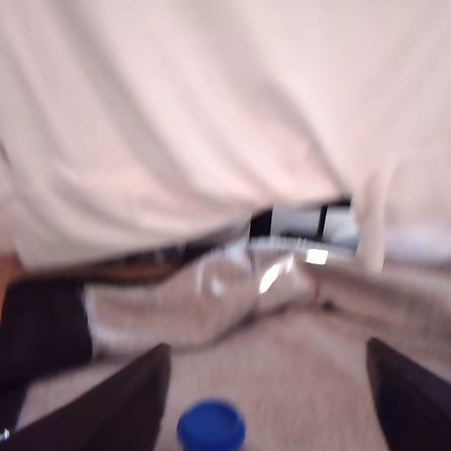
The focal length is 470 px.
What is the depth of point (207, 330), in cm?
40.0
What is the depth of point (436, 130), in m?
0.42
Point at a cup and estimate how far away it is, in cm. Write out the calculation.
Pixel: (211, 427)
Edge pixels: (183, 449), (243, 439)
Apparent size = √((243 − 183)² + (449 − 439)²) = 61 px
Real size ≈ 3.1 cm
Distance = focal length × real size / apparent size = 470 × 3.1 / 61 = 23.9 cm
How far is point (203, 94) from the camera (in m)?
0.39
